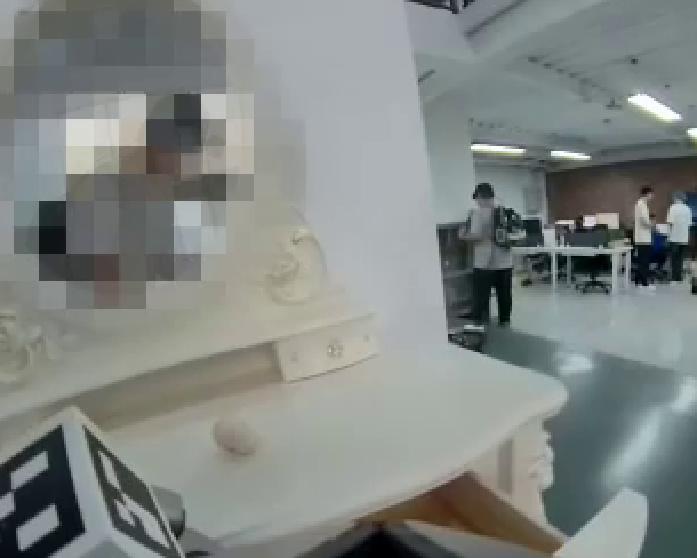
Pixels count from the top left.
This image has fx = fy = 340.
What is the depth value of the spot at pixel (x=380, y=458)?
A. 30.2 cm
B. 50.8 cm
A
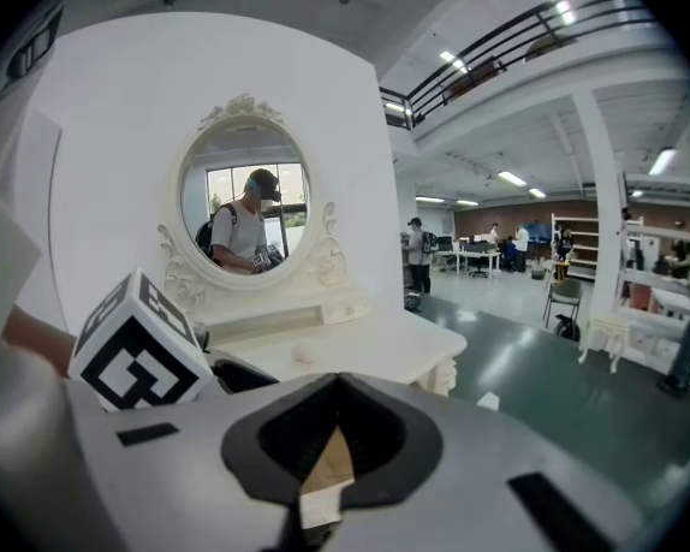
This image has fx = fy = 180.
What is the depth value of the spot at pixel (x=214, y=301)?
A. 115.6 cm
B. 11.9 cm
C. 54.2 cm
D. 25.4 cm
C
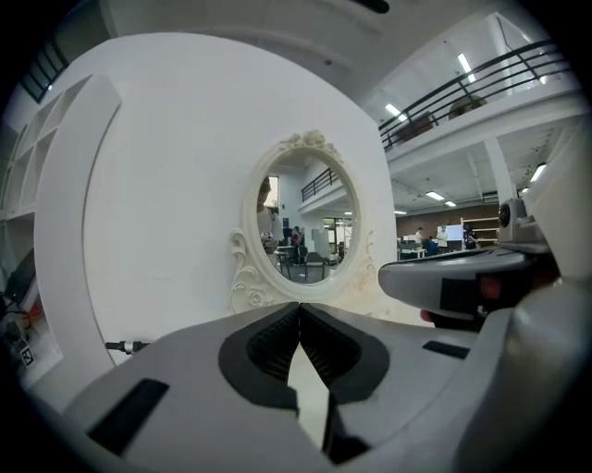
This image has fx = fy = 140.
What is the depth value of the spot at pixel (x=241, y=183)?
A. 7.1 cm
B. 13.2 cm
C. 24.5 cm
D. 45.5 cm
D
